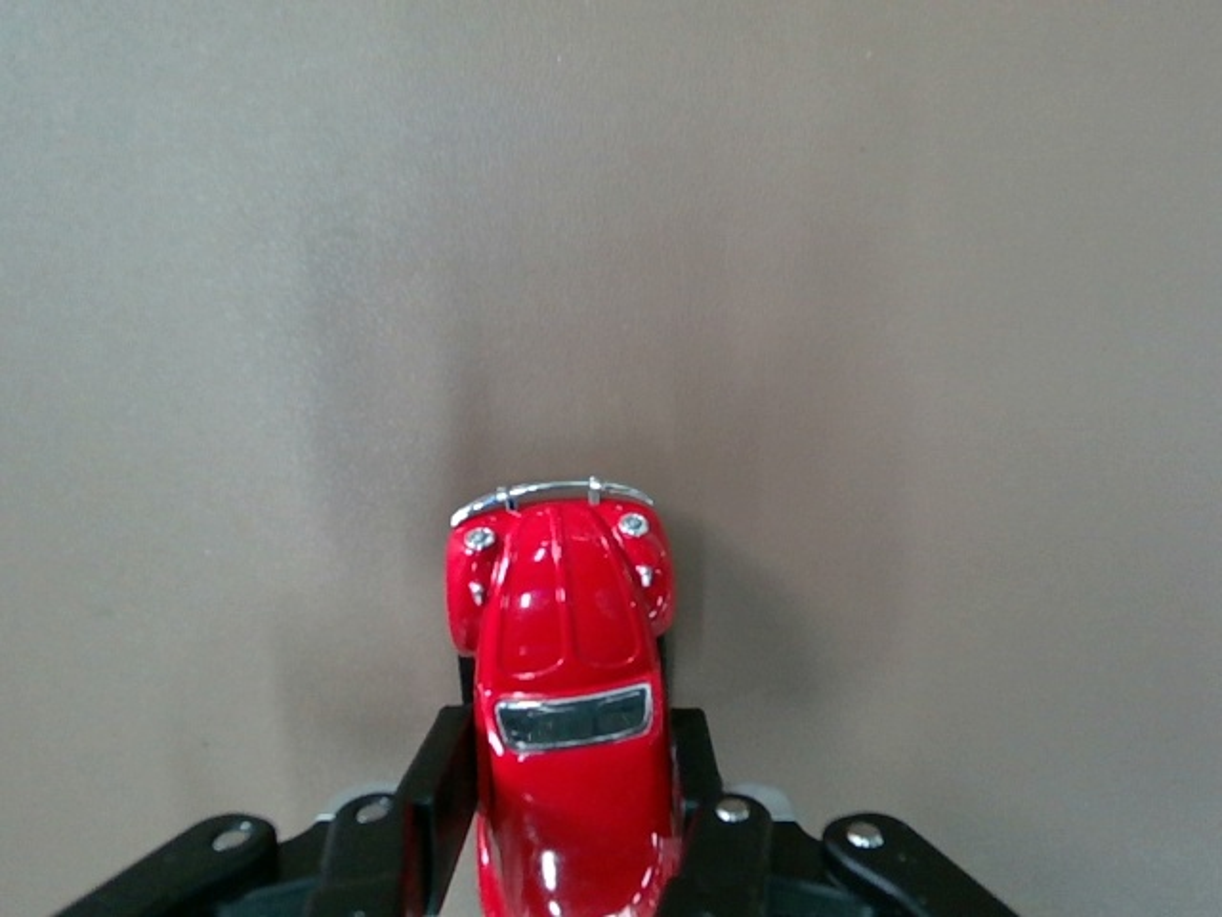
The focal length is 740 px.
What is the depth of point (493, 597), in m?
0.137
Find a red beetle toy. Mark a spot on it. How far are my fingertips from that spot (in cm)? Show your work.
Where the fingertips would meet: pixel (570, 746), depth: about 16.4 cm
Red beetle toy: pixel (558, 568), depth: about 13.4 cm
Forward = object depth - fingertip depth = 13.4 - 16.4 = -3.0 cm
Right of the fingertips: about 0.0 cm
Down from the fingertips: about -4.4 cm
Total distance = sqrt(forward^2 + right^2 + down^2) = sqrt((-3.0)^2 + 0.0^2 + (-4.4)^2) = 5.3 cm
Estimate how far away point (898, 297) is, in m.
0.166
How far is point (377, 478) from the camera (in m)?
0.156
